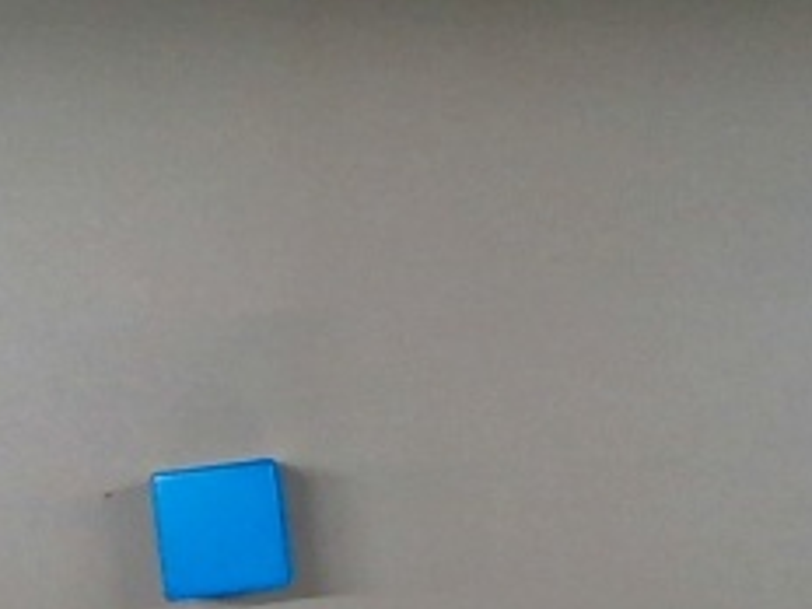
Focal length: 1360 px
Query: Looking at the picture, what's the actual width of the blue block at <222, 533>, in centimeters?
Result: 5.2 centimetres
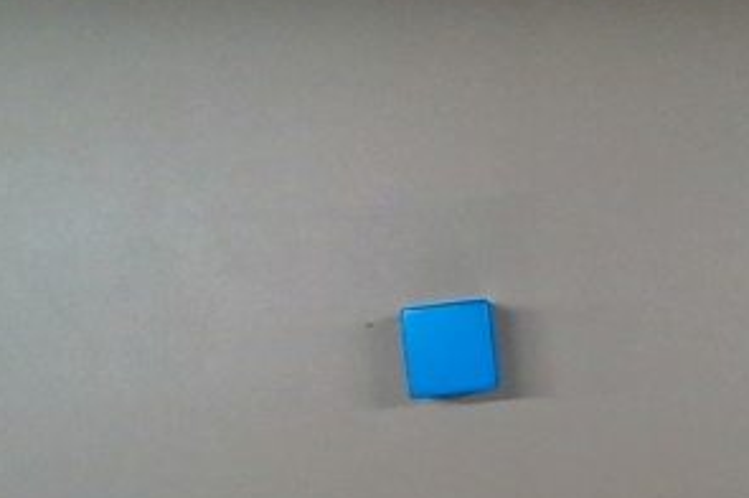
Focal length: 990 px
Query: Looking at the picture, what's the actual width of the blue cube at <450, 349>, in centimeters?
Result: 5.0 centimetres
